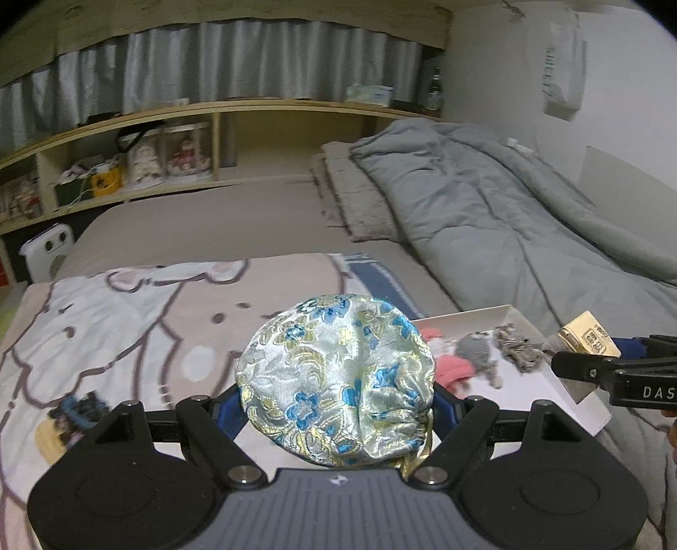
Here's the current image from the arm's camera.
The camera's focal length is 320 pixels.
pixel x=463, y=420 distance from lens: 0.085 m
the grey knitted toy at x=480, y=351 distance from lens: 0.406 m
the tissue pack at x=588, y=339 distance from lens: 0.178 m
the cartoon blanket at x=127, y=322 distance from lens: 0.436 m
